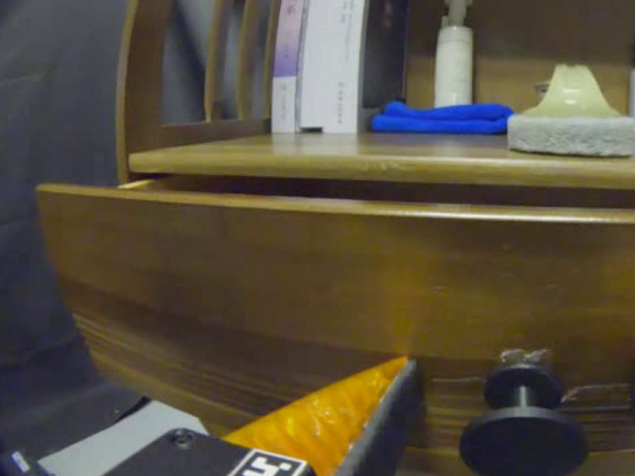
lens-to-point column 248, row 67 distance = 403 mm.
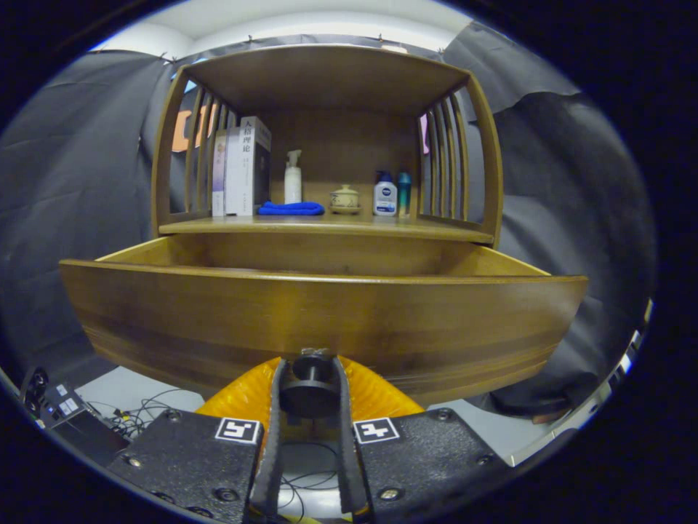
lens-to-slim teal bottle at column 405, row 192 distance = 617 mm.
